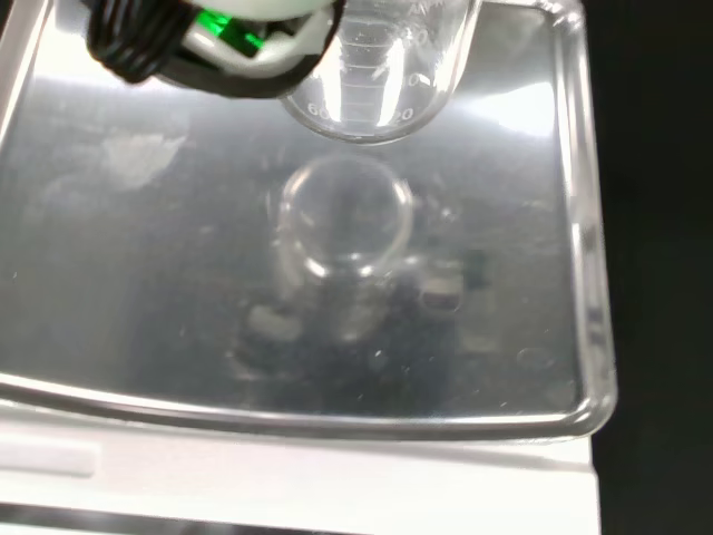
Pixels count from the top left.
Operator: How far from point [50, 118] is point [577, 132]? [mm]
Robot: Roughly 166 millimeters in a straight line.
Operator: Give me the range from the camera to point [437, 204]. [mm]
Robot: About 211 millimeters.
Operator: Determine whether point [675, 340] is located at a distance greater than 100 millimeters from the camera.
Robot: Yes
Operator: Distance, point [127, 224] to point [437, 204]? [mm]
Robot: It's about 93 millimeters.
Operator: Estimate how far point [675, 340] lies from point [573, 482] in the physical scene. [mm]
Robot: Around 85 millimeters.
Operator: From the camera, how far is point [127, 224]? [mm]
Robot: The camera is 201 millimeters from point [127, 224].
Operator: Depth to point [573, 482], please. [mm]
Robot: I'd estimate 198 millimeters.
